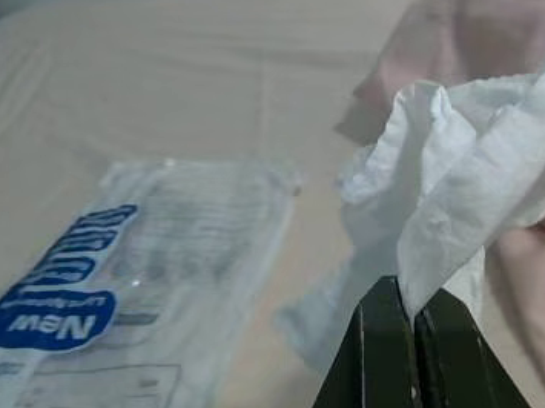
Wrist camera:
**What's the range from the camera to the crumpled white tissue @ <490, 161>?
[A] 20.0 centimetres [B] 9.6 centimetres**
[B] 9.6 centimetres

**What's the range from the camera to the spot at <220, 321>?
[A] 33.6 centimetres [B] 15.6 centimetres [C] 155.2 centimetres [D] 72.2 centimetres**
[A] 33.6 centimetres

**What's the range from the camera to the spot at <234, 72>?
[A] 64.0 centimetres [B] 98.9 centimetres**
[A] 64.0 centimetres

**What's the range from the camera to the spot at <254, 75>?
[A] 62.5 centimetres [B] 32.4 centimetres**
[A] 62.5 centimetres

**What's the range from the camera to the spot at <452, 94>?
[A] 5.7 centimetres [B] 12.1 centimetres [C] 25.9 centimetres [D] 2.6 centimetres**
[B] 12.1 centimetres

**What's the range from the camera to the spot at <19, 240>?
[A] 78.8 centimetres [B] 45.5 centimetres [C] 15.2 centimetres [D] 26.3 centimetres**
[B] 45.5 centimetres

